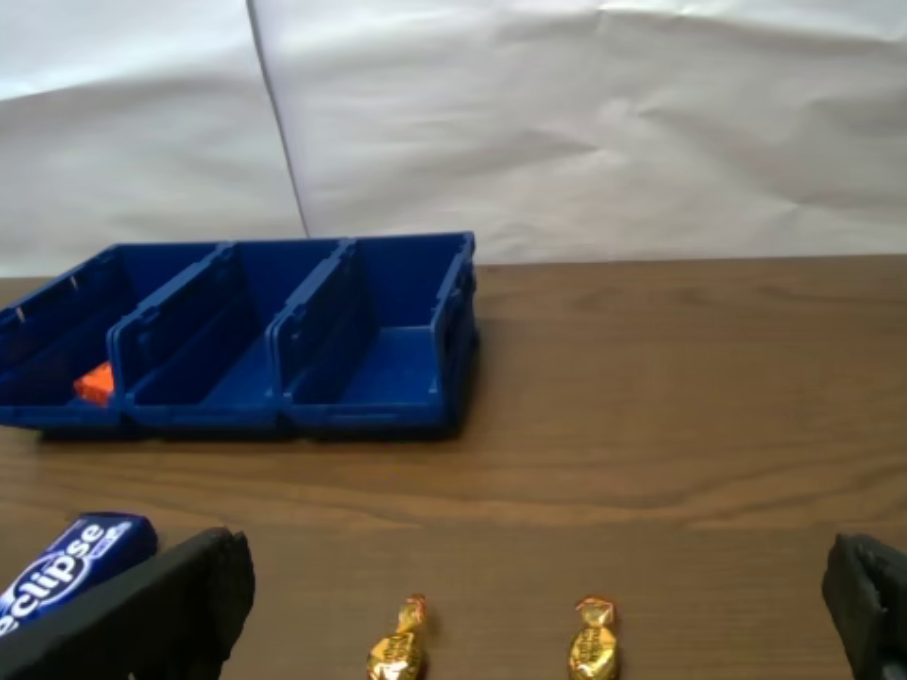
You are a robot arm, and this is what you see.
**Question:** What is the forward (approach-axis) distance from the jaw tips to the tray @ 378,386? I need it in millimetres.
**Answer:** approx. 295 mm

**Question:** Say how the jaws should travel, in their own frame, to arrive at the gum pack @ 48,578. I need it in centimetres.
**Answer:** 22.6 cm left, 14.9 cm down, 11.6 cm forward

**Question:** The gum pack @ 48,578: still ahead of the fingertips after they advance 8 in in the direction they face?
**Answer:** no

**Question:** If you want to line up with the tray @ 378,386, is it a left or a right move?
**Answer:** left

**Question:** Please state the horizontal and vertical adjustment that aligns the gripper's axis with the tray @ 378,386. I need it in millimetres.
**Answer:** 123 mm left, 158 mm down

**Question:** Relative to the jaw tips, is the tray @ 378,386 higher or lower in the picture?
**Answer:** higher

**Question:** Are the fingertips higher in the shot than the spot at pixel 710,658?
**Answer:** yes

